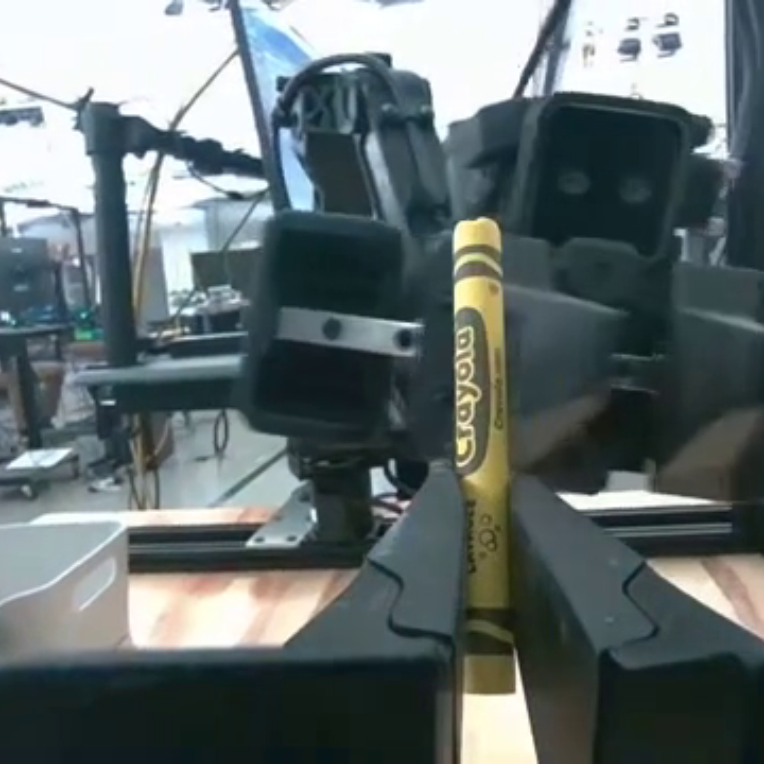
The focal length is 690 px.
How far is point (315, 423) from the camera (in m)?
0.197
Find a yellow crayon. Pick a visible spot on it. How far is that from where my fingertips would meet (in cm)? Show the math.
Where the fingertips would meet: at (487, 508), depth ≈ 11.0 cm
Yellow crayon: at (476, 276), depth ≈ 11.8 cm
Forward = object depth - fingertip depth = 11.8 - 11.0 = 0.8 cm
Right of the fingertips ≈ -0.1 cm
Down from the fingertips ≈ -3.8 cm
Straight-line distance = √(forward² + right² + down²) = √(0.8² + (-0.1)² + (-3.8)²) = 3.9 cm
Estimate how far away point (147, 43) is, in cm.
373.6
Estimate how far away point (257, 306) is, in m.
0.186
